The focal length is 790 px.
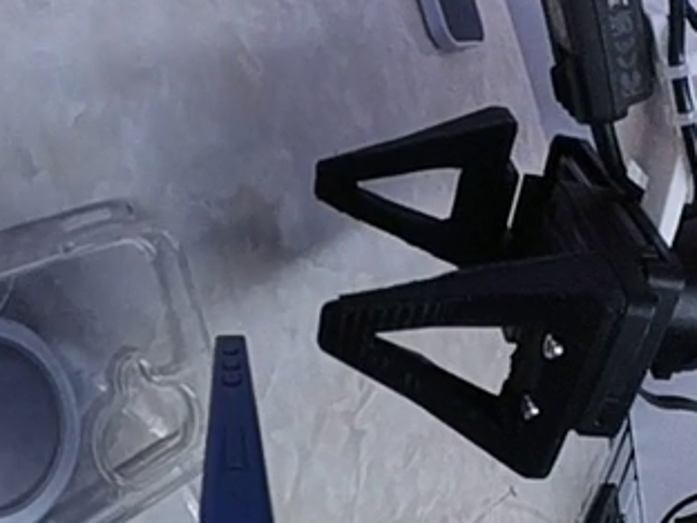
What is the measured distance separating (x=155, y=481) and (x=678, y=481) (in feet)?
2.223

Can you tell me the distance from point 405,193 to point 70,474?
0.719 ft

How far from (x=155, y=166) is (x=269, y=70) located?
8.6 cm

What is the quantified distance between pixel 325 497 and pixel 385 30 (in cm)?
24.5

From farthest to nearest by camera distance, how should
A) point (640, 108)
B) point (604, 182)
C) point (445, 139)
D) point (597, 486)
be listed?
point (597, 486) → point (445, 139) → point (604, 182) → point (640, 108)

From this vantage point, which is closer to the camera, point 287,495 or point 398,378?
point 398,378

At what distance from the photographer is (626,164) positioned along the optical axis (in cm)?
24.6

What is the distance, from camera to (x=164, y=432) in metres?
0.231

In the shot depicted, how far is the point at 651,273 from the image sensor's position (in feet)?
0.690

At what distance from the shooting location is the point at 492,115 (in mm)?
296

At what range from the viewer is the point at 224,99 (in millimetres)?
284

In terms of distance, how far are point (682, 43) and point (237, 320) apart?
0.555 feet

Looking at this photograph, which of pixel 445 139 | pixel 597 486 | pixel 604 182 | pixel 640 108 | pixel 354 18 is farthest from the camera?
pixel 597 486

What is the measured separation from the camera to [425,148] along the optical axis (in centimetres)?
28.9

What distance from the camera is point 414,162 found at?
0.952ft

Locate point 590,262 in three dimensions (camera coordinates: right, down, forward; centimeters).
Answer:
(6.5, 0.0, 20.6)

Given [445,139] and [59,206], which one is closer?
[59,206]

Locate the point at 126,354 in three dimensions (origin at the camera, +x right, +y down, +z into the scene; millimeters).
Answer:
(-65, 27, 224)

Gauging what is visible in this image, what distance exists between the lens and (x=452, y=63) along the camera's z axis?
1.610 feet

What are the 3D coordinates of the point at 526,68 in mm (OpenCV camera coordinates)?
(155, -164, 656)

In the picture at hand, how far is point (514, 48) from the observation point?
615mm

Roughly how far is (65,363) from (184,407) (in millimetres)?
48

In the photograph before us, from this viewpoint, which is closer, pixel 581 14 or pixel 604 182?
pixel 581 14
